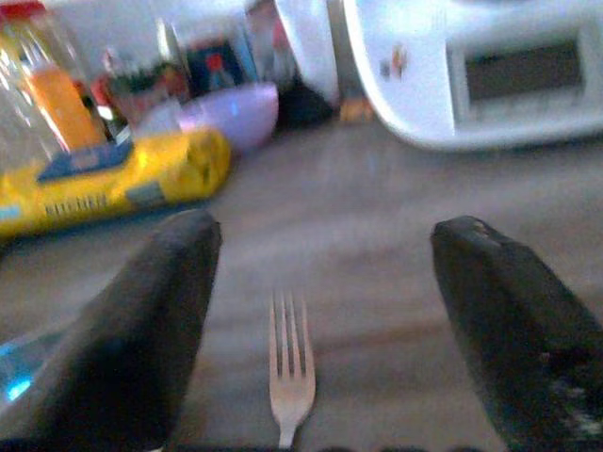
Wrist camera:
(1) Of point [498, 425] and point [232, 364], which sits deeper in the scene?
Solution: point [232, 364]
(2) Point [377, 89] or point [334, 107], which one's closer?
Solution: point [377, 89]
(3) How far is point [33, 212] from me, looking through this camera (inches)?
Solution: approx. 14.1 inches
(4) Distance of point [335, 88] from camera < 30 inches? Write 1 for yes and 0 for no.
Solution: 1
(5) camera to point [474, 103] distance pls
Report lengths in inches.
Solution: approx. 13.0 inches
(6) I need the actual distance from point [377, 89] to point [474, 103], not the on-screen one. Report lengths in inches.
Solution: approx. 3.4 inches
